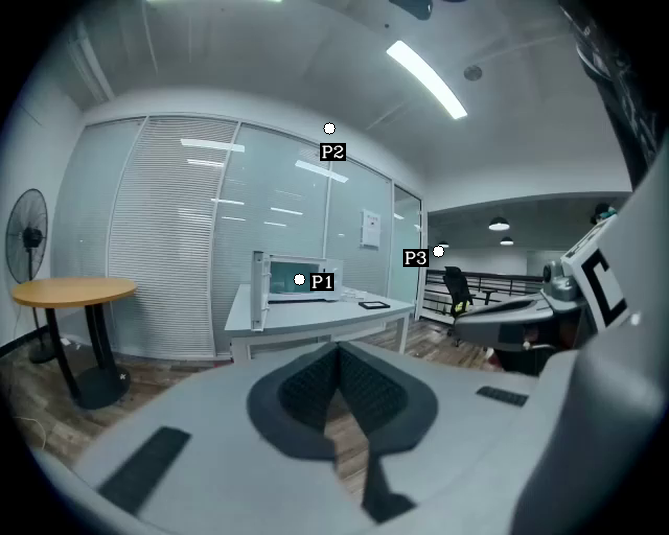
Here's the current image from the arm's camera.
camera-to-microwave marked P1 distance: 89 cm.
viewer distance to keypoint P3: 520 cm.
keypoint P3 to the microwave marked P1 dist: 591 cm.
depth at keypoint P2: 163 cm.
